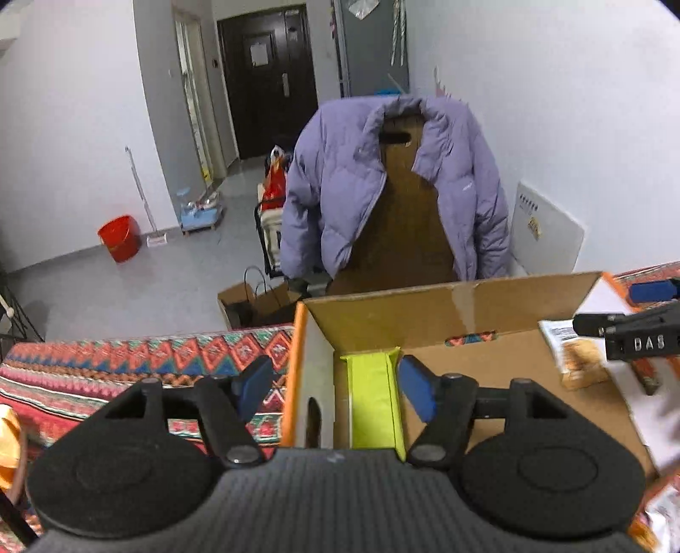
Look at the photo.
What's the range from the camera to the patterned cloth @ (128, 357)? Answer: The distance from the camera to the patterned cloth @ (128, 357) is 31.9 centimeters.
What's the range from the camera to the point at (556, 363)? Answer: The distance from the camera to the point at (556, 363) is 25.7 centimeters.
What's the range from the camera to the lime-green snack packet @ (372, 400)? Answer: The distance from the camera to the lime-green snack packet @ (372, 400) is 23.8 centimeters.
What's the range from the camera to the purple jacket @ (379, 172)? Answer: The distance from the camera to the purple jacket @ (379, 172) is 81.8 centimeters.
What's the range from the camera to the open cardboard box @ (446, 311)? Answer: The distance from the camera to the open cardboard box @ (446, 311) is 28.3 centimeters.
